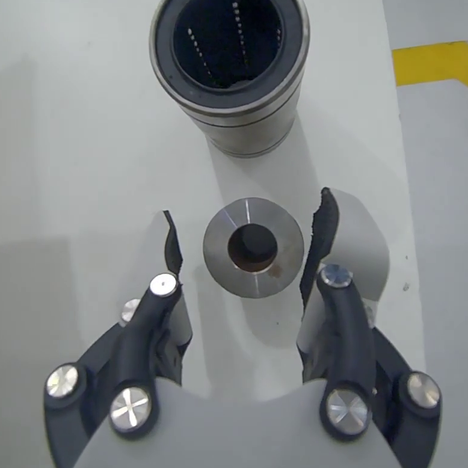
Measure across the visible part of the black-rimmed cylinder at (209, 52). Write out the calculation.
Physical span ~ 4.9 cm
Opposite edges: (149, 41), (303, 71)
Span in the image = sqrt((303 - 149)**2 + (71 - 41)**2) = 157 px
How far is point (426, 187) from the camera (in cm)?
71.0
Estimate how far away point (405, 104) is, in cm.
71.9
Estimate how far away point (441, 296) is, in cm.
70.1
